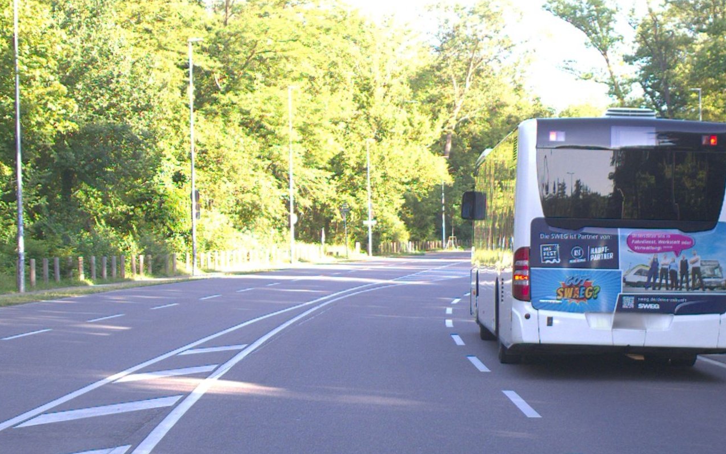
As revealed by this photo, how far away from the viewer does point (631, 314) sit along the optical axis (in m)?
20.7

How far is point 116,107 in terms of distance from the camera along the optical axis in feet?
234

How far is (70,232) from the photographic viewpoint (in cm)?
7065

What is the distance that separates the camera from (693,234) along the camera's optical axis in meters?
20.7

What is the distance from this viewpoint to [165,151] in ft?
258

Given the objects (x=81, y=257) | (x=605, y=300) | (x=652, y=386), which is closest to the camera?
(x=605, y=300)

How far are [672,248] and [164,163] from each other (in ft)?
192

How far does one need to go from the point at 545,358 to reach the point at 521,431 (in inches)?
196

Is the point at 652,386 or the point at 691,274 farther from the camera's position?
the point at 652,386

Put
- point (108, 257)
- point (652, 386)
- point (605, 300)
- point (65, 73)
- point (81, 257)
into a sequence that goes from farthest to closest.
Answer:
point (108, 257) → point (81, 257) → point (65, 73) → point (652, 386) → point (605, 300)

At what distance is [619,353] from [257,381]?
405cm

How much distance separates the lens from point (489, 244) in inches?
1263

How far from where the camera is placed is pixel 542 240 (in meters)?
20.7

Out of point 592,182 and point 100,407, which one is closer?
point 100,407

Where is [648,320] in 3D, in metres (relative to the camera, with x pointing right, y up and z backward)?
(3.01, -0.97, -20.65)

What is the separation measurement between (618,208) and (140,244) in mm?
55729

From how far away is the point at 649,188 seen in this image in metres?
20.6

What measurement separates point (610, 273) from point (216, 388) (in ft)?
14.3

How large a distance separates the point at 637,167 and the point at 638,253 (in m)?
0.90

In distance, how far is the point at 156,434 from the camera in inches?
622

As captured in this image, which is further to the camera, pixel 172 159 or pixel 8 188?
pixel 172 159

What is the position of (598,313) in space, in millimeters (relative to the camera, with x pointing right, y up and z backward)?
(2479, -906, -20664)

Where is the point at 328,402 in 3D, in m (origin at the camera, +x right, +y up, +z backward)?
(-0.34, -1.70, -19.12)
